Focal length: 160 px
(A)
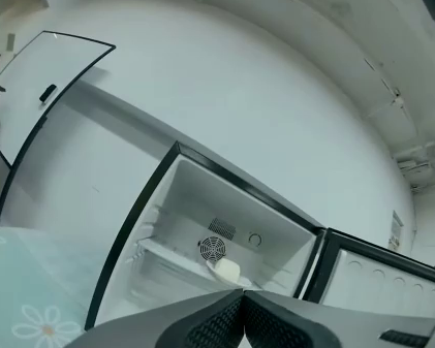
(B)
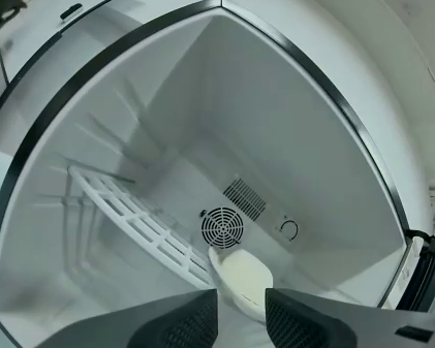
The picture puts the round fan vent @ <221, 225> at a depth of 27.6 cm.
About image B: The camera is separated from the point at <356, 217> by 15.8 cm.
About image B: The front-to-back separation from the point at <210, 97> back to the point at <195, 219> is 6.1 cm.
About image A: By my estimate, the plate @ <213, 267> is 32.4 cm from the camera.
